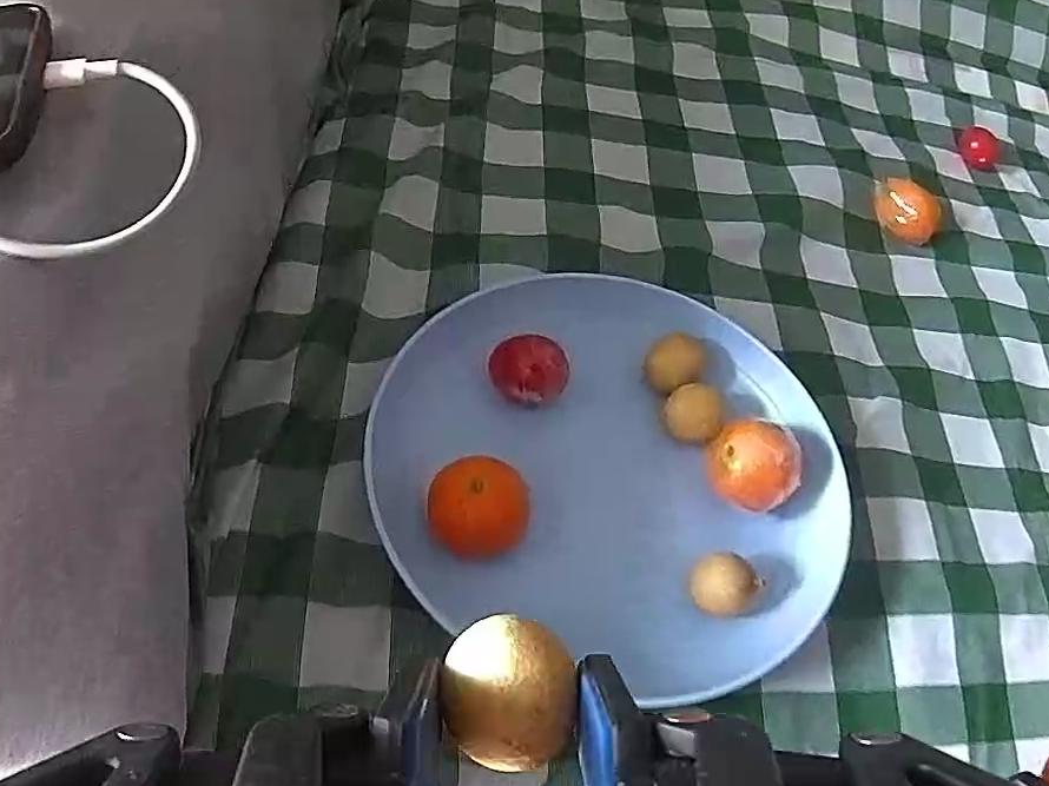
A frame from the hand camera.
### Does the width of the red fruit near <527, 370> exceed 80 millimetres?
no

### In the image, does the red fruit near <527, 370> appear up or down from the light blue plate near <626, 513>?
up

